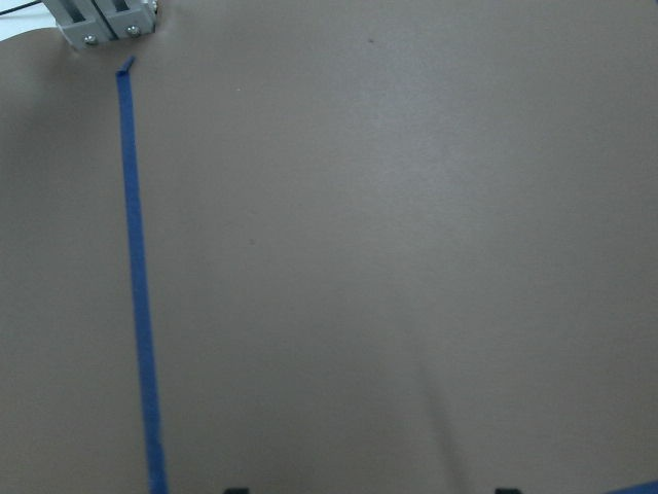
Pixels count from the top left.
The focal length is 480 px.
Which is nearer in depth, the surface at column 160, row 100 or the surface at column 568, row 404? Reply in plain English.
Of the two, the surface at column 160, row 100 and the surface at column 568, row 404, the one nearest the camera is the surface at column 568, row 404.
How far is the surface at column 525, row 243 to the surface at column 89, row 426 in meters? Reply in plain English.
A straight line from the surface at column 525, row 243 to the surface at column 89, row 426 would be 0.276m long.
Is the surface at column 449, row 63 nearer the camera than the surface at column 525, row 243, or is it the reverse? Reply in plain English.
Looking at the surface at column 449, row 63 and the surface at column 525, row 243, what sits nearer the lens is the surface at column 525, row 243.
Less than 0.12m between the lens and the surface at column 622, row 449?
nope
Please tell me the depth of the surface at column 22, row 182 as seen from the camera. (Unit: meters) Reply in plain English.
The camera is separated from the surface at column 22, row 182 by 0.327m.
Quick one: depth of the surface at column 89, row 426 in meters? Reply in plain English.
In this image, the depth of the surface at column 89, row 426 is roughly 0.268m.
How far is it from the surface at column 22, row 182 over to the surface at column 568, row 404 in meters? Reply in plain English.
In the real scene, the surface at column 22, row 182 and the surface at column 568, row 404 are separated by 0.372m, point to point.
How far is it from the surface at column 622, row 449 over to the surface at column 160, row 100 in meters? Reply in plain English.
Measured point to point, the surface at column 622, row 449 and the surface at column 160, row 100 are 0.361m apart.
